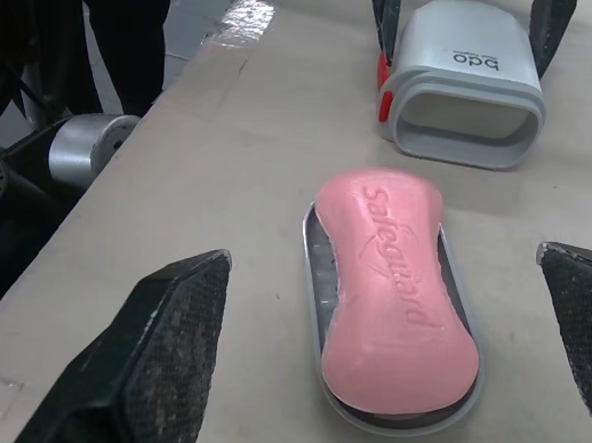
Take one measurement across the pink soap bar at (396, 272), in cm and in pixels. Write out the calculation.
Physical span ≈ 8.1 cm
Edges: (393, 171), (401, 414)
Apparent span = √((401 - 393)² + (414 - 171)²) = 243 px
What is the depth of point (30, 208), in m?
0.282
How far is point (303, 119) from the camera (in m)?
0.219
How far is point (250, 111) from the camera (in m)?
0.219
